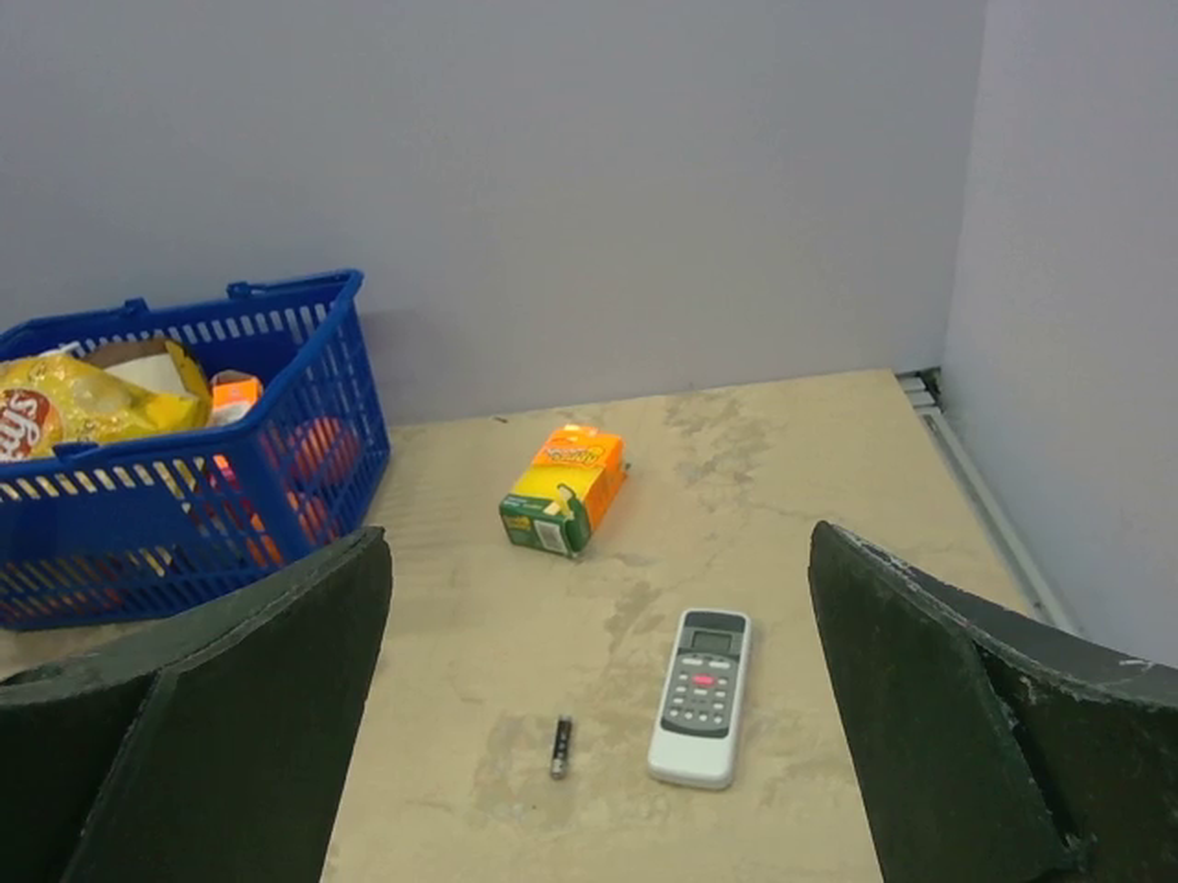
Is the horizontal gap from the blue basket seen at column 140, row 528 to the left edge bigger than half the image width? no
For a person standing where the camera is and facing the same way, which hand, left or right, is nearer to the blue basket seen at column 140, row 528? left
